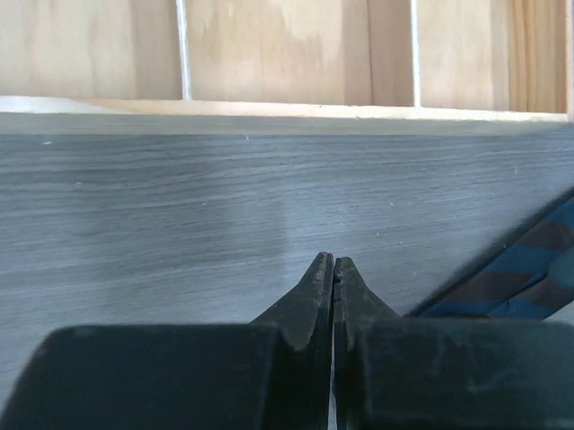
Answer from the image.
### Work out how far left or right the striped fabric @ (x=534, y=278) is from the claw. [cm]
The left/right gap between the gripper fingers and the striped fabric @ (x=534, y=278) measures 15 cm to the right.

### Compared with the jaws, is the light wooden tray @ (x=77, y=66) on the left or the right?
Aligning the TCP with the light wooden tray @ (x=77, y=66) requires a shift to the left.

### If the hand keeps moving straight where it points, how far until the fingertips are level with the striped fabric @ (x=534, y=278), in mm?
The along-axis distance from the fingertips to the striped fabric @ (x=534, y=278) works out to 65 mm.

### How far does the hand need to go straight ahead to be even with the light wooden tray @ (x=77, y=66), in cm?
Measured along the approach axis, the fingertips are short of the light wooden tray @ (x=77, y=66) by 9 cm.

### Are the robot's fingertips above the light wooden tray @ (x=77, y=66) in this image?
No.

